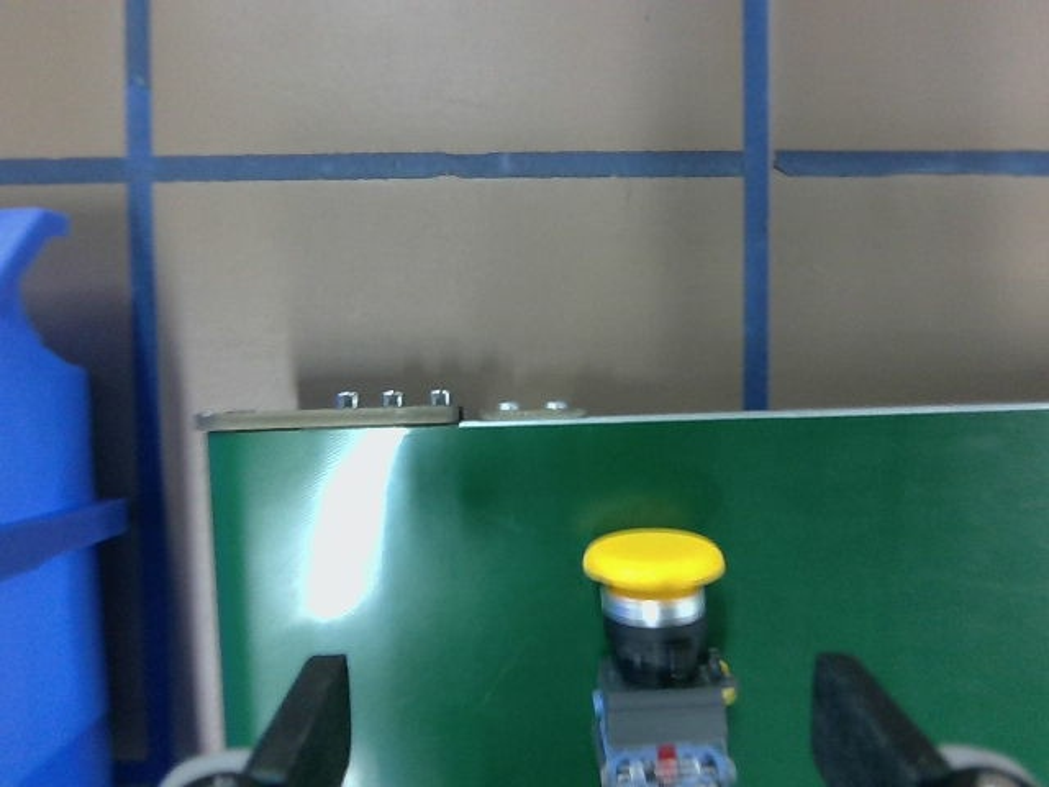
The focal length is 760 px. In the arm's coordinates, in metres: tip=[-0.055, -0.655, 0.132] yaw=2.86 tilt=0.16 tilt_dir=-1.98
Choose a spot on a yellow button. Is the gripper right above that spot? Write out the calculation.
Yellow button: pixel (649, 561)
Going straight down, the gripper lands at: (566, 593)
Error right in the image ≈ 0.024 m
Error up in the image ≈ 0.011 m
Image right, in the arm's axes = (cos(yaw), sin(yaw)) = (cos(2.86), sin(2.86)) = (-0.961, 0.278)
Image up, in the arm's axes = (-sin(yaw), cos(yaw)) = (-0.278, -0.961)
Move = error right × image right + error up × image up = 0.024 × (-0.961, 0.278) + 0.011 × (-0.278, -0.961) = (-0.026, -0.004) m
Goal = tip + move = (-0.055, -0.655) + (-0.026, -0.004) = (-0.081, -0.659) m
Length of the move = √((-0.026)² + (-0.004)²) = 0.026 m
Lined up (within 0.02 m)? 0.026 ≥ 0.02, so no
